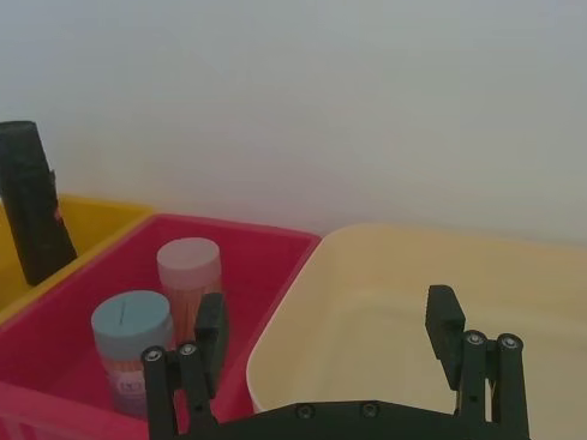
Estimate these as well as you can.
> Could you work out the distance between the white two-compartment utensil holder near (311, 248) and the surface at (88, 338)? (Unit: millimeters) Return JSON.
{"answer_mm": null}
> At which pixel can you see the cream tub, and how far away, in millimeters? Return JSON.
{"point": [498, 290], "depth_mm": 424}
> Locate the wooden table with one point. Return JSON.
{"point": null}
